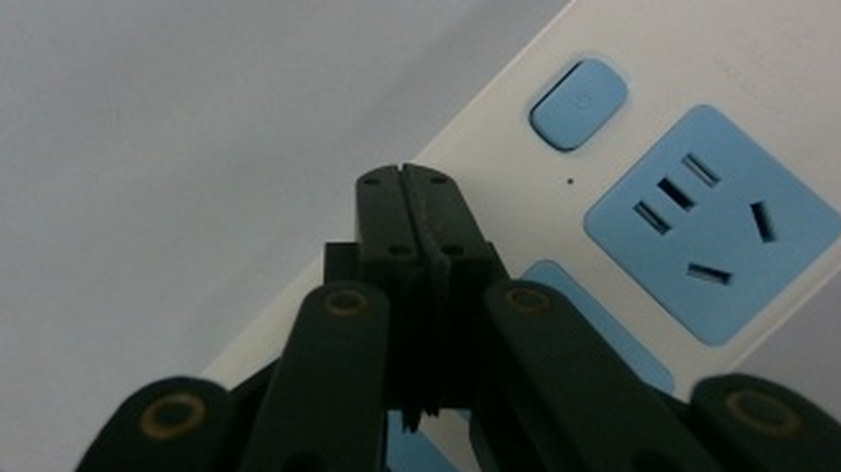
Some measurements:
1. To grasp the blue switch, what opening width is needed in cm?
1.2
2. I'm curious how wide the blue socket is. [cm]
3.4
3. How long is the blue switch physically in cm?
1.9
